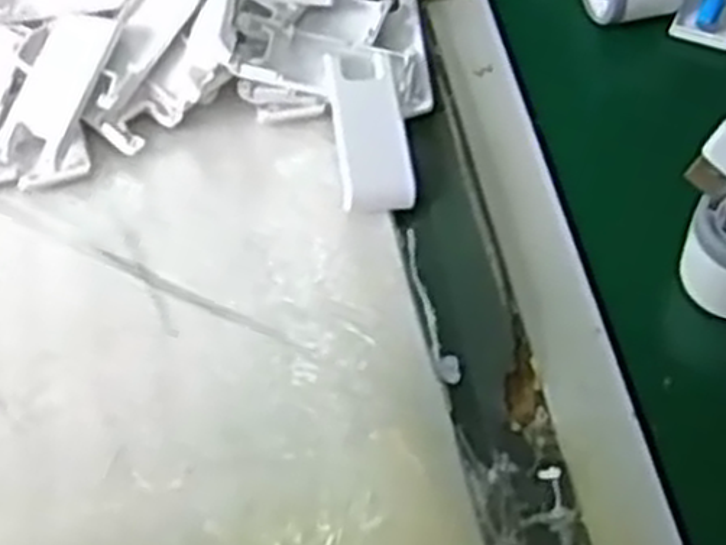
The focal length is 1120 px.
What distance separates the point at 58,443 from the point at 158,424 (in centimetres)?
4.8

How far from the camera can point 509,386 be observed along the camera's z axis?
1.793ft

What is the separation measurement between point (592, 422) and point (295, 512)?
14.8 centimetres

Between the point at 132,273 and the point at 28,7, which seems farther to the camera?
the point at 28,7

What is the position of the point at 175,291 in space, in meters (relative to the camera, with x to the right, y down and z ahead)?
(-0.098, 0.010, 0.595)

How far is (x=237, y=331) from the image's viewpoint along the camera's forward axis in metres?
0.578

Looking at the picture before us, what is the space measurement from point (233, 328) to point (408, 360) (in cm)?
9.2

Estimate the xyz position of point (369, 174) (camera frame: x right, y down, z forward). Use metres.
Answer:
(0.004, -0.055, 0.621)

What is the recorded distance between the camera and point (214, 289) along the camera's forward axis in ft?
1.954

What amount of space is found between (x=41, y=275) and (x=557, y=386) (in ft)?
0.916

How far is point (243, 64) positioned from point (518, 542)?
0.304 metres

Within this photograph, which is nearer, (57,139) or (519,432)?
(519,432)

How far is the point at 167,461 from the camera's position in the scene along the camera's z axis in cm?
53.3

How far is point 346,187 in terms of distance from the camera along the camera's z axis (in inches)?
24.29

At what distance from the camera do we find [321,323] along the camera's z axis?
575mm

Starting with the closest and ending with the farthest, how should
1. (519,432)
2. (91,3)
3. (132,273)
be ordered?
1. (519,432)
2. (132,273)
3. (91,3)

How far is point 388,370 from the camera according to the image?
55.4 centimetres

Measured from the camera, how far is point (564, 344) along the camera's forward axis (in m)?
0.564

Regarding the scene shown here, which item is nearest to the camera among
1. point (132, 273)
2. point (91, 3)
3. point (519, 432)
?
point (519, 432)

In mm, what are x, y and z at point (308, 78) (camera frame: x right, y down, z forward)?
(-31, -111, 642)

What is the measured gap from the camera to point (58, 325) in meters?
0.593

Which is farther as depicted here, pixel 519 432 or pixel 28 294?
pixel 28 294

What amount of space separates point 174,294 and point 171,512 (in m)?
0.126
